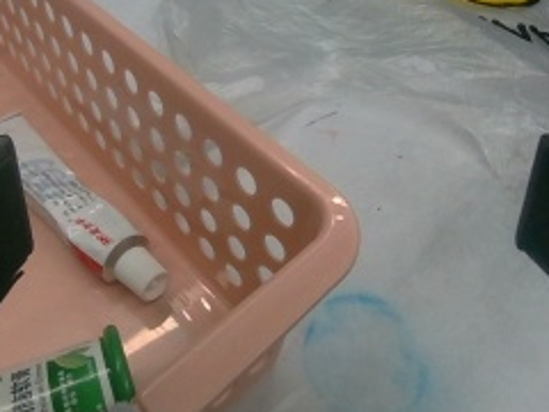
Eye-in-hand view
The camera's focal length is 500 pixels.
(1) how far away is the spot at pixel x=355, y=303 from the camera in this shot
Answer in metres. Tell me briefly.
Solution: Approximately 0.200 m.
(2) What's the camera depth reading for the spot at pixel x=476, y=165? Answer in metres. Tell me briefly.
Solution: 0.258 m from the camera.
(3) How far are the spot at pixel x=476, y=165 and the spot at pixel x=403, y=67 from each other? Answer in metres. Tell me briefly.
Solution: Estimated: 0.084 m.
(4) Give me the depth of the spot at pixel x=463, y=381. Answer in metres. Tell me briefly.
Solution: Roughly 0.184 m from the viewpoint.
(5) What's the depth to the spot at pixel x=403, y=67? Answer in metres. Answer in a sentence.
Solution: It's 0.306 m away.
(6) Quick one: the spot at pixel x=325, y=58 or the spot at pixel x=104, y=83, which is farther out from the camera? Answer in a sentence.
Solution: The more distant is the spot at pixel x=325, y=58.
